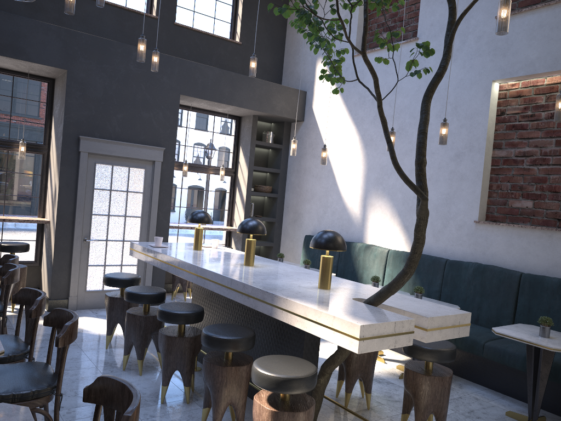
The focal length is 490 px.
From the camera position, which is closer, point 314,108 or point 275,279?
point 275,279

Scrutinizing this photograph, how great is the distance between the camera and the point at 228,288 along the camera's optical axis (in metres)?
3.56

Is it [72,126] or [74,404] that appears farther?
[72,126]

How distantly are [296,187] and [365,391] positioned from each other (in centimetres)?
472

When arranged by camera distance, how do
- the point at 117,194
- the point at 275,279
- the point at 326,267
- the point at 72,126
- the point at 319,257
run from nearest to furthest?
the point at 326,267 → the point at 275,279 → the point at 72,126 → the point at 117,194 → the point at 319,257

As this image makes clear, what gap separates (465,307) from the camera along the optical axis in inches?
211

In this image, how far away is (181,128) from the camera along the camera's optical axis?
7.72 meters

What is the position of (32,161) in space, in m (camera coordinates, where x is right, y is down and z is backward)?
(-3.33, -0.71, -6.51)

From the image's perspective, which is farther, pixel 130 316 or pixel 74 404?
pixel 130 316

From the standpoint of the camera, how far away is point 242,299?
3390 mm

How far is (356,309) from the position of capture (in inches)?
112

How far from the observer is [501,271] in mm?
5106

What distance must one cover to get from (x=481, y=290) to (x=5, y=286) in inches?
190

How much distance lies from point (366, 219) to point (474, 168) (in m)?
1.76

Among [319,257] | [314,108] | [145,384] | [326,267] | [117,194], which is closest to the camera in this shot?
[326,267]

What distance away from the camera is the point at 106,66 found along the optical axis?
624 centimetres

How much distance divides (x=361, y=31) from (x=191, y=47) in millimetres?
2660

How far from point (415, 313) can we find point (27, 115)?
228 inches

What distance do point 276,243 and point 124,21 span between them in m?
4.22

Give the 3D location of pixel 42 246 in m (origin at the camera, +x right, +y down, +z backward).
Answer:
(-3.25, 0.43, -6.63)

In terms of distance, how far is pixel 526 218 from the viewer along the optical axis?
5226mm

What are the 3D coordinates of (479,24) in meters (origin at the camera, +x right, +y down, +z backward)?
(2.31, -2.21, -5.64)

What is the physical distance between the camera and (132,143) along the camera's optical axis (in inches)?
254
